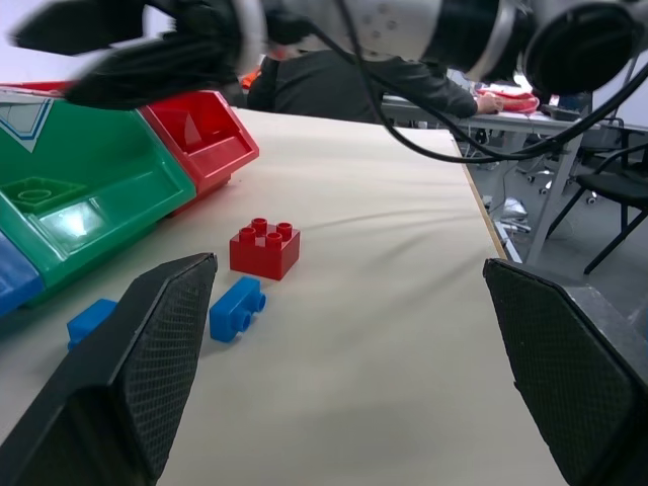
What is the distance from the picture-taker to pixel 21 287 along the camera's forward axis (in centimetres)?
15.4

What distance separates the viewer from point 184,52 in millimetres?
198

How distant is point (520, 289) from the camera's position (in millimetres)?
85

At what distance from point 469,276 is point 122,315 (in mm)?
228

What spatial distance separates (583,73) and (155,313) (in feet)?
0.923

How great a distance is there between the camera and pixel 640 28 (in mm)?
226

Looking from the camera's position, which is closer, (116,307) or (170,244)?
(116,307)

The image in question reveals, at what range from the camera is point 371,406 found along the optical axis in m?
0.155

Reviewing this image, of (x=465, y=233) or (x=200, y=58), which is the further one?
(x=465, y=233)

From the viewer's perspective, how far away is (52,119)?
26.2 centimetres

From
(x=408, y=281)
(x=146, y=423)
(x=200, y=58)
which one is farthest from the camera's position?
(x=408, y=281)

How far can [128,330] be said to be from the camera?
0.206ft

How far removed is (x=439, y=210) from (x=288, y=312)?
20.7 cm

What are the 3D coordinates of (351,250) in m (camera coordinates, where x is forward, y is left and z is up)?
(0.277, -0.020, -0.005)

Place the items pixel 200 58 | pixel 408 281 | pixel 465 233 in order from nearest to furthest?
pixel 200 58
pixel 408 281
pixel 465 233

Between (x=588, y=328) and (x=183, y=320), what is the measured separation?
0.239 ft

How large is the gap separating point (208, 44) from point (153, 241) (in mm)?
133

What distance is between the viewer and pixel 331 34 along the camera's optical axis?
25.6 cm

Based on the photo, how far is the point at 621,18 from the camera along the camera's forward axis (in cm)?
22.2

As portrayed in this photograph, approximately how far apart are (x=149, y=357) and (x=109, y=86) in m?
0.173

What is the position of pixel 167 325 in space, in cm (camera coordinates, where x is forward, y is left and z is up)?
(7.0, 2.8, -1.5)

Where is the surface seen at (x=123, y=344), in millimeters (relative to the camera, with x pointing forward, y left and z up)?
(60, 30, -16)

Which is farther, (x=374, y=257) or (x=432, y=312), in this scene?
(x=374, y=257)
